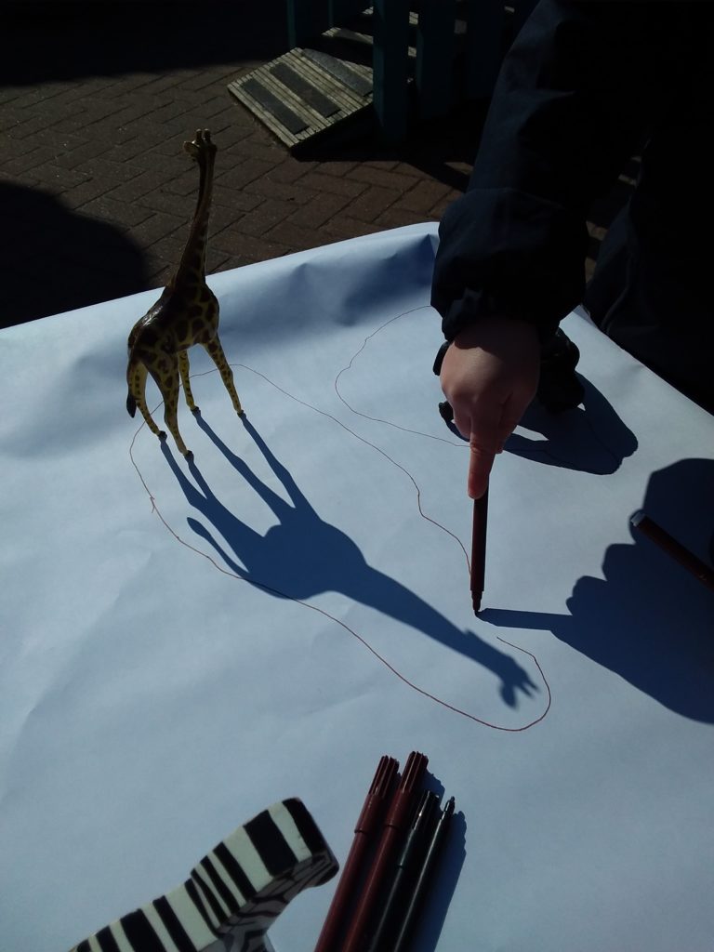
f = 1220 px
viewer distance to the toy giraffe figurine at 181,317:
68.4cm
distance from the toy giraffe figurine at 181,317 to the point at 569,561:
25.5cm
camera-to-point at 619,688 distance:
61.3cm
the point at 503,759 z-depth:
59.0cm
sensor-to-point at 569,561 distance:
67.1cm
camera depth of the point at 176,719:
60.4cm
